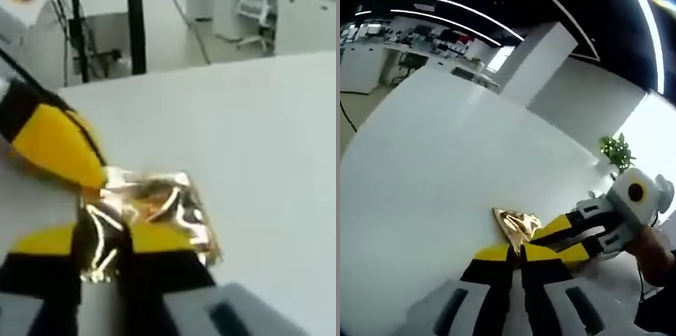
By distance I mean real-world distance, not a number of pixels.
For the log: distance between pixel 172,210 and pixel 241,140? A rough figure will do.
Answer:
88 mm.
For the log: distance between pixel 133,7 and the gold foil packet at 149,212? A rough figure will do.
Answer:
536 mm.
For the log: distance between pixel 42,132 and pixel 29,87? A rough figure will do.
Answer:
26 mm.
